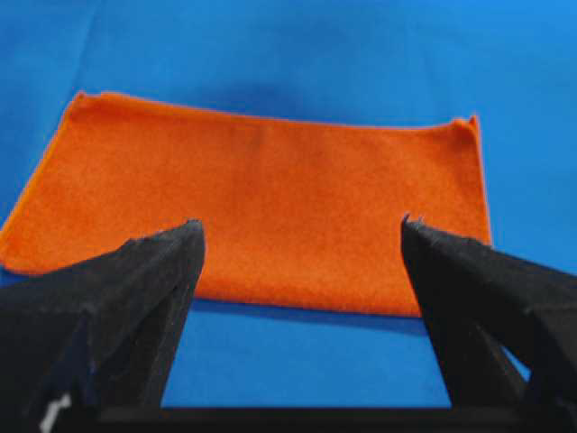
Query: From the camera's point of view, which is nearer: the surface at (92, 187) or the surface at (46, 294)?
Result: The surface at (46, 294)
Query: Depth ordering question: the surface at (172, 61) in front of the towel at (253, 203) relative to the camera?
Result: No
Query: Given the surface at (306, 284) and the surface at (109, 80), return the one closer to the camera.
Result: The surface at (306, 284)
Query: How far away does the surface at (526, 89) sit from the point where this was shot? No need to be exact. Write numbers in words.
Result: Seventeen inches
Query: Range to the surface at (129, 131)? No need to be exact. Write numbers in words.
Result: Sixteen inches
